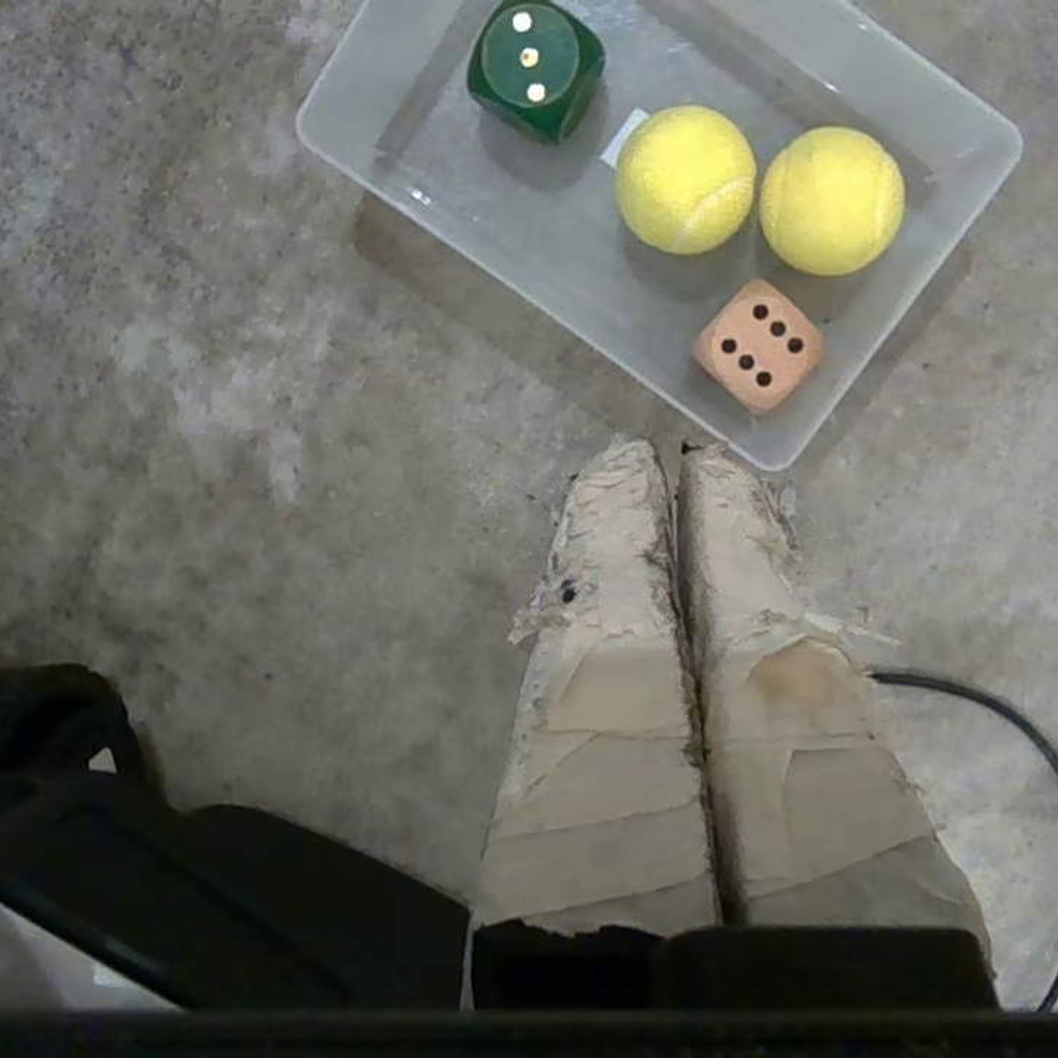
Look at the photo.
Across, is the fuzzy yellow-green tennis ball located at 685,163 bigger than 3.6 cm?
[A] Yes
[B] No
Answer:
A
From the camera, how far is the fuzzy yellow-green tennis ball located at 685,163?
[A] 24 cm
[B] 42 cm
Answer:
B
